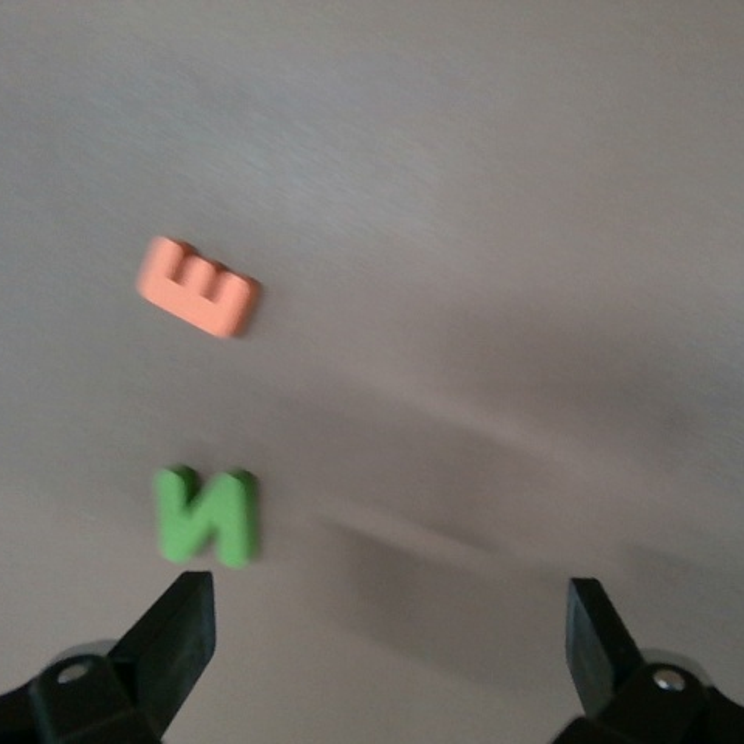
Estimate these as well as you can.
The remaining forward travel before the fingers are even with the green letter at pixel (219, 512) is 1.2 in.
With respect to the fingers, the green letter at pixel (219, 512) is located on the left.
